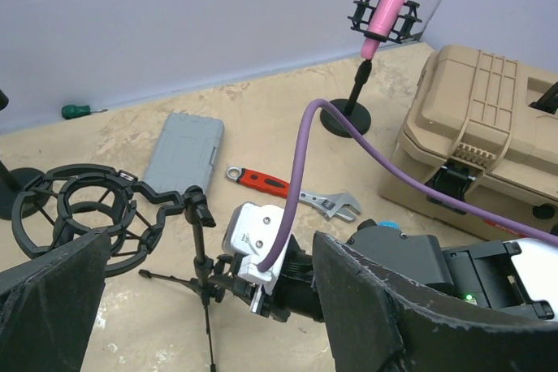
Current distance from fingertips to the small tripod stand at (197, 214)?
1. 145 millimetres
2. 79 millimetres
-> 1
